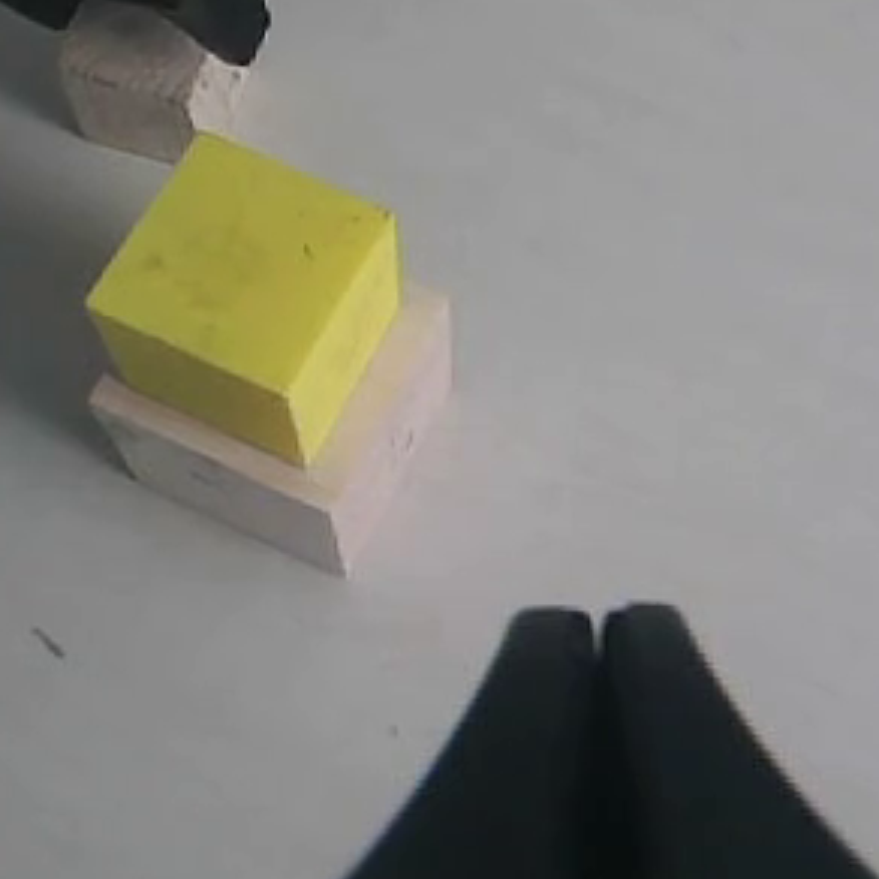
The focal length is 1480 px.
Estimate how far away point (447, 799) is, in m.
0.086
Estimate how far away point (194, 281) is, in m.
0.397
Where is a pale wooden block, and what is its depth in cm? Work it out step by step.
Pixel: (145, 85)
Opposite edges: (60, 57), (235, 111)
Size in pixels = sqrt((235 - 60)^2 + (111 - 57)^2) = 183 px
Real size: about 6.8 cm
Depth = focal length * real size / size in pixels = 1480 * 6.8 / 183 = 55.0 cm
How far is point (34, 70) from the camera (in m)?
0.583
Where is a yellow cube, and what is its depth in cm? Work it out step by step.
Pixel: (245, 305)
Opposite edges: (127, 238), (375, 353)
Size in pixels = sqrt((375 - 127)^2 + (353 - 238)^2) = 273 px
Real size: about 7.9 cm
Depth = focal length * real size / size in pixels = 1480 * 7.9 / 273 = 42.8 cm
